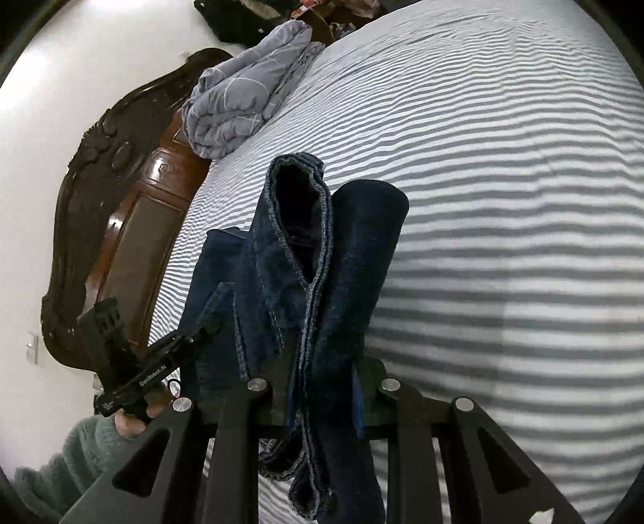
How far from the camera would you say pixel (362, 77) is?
39.4 cm
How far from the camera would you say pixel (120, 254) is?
87.0 cm
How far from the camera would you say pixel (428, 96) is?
24.8 cm
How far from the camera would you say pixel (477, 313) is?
14.3 cm
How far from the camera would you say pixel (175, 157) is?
100.5 cm
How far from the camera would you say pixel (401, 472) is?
4.1 cm
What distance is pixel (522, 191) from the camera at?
14.0 cm
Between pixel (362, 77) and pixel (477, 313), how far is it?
50.2 cm
